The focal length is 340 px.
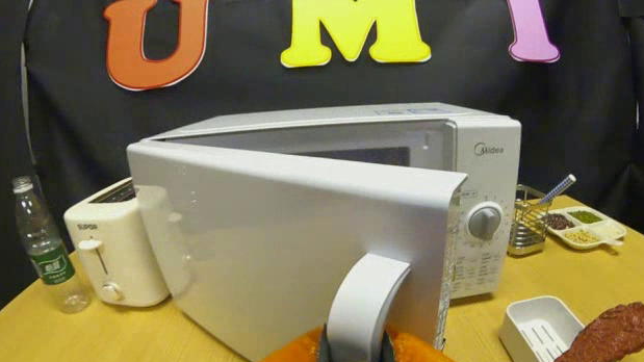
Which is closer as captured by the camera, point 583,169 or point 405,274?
point 405,274

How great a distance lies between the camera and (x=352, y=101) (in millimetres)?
715

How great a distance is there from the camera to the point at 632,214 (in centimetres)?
64.5

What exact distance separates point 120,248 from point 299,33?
59.8 centimetres

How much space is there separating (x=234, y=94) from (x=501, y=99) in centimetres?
62.5

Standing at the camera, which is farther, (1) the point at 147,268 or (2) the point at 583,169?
(2) the point at 583,169

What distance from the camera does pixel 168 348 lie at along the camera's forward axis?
0.983 ft

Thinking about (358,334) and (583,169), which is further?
(583,169)

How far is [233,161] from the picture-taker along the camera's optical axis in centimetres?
17.3

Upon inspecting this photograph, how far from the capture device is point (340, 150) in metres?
0.306

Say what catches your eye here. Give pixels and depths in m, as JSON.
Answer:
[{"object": "door handle", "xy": [365, 310], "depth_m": 0.113}]

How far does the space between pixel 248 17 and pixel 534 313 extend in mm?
797

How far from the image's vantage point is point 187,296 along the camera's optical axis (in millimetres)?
307

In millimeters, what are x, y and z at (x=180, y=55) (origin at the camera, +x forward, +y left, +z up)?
(651, 325, 313)

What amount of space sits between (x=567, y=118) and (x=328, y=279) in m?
0.882

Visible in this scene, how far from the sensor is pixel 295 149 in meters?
0.304

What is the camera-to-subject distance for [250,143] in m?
0.304

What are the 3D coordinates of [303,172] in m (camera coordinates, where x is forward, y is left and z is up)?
(0.142, 0.008, 0.004)
